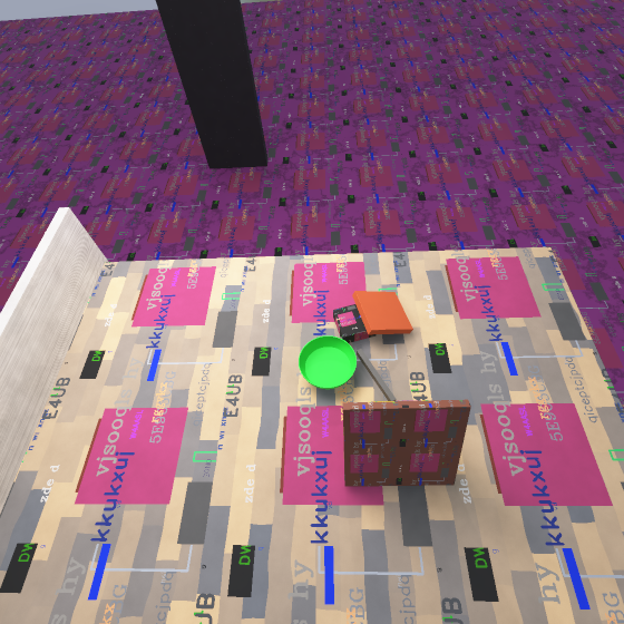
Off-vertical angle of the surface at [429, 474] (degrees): 23°
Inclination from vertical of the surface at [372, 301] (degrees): 66°
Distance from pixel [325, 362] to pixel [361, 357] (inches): 2.5 inches
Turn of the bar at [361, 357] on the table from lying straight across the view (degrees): 62°
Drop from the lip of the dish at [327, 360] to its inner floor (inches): 0.9 inches
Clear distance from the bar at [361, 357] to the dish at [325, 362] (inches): 0.5 inches
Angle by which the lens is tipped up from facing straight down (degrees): 35°
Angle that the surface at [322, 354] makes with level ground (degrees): 1°
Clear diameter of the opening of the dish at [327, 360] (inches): 3.8 inches
